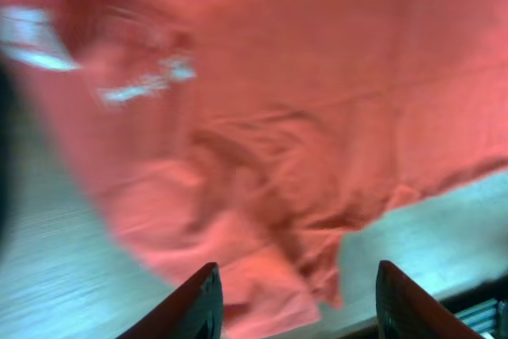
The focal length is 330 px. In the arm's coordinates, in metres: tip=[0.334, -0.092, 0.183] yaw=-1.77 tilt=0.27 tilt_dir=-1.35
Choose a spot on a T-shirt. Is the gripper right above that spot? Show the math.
T-shirt: pixel (265, 108)
Going straight down, the gripper lands at: (243, 126)
Offset right in the picture ≈ 0.020 m
Offset up in the picture ≈ 0.014 m
Picture right, in the arm's axes = (cos(yaw), sin(yaw)) = (cos(-1.77), sin(-1.77)) = (-0.198, -0.980)
Picture up, in the arm's axes = (-sin(yaw), cos(yaw)) = (0.980, -0.198)
Move = offset right × picture right + offset up × picture up = 0.020 × (-0.198, -0.980) + 0.014 × (0.980, -0.198) = (0.010, -0.022) m
Goal = tip + move = (0.334, -0.092) + (0.010, -0.022) = (0.344, -0.114) m
Distance to move = √(0.010² + (-0.022)²) = 0.024 m
Lined up (within 0.02 m)? 0.024 ≥ 0.02, so no
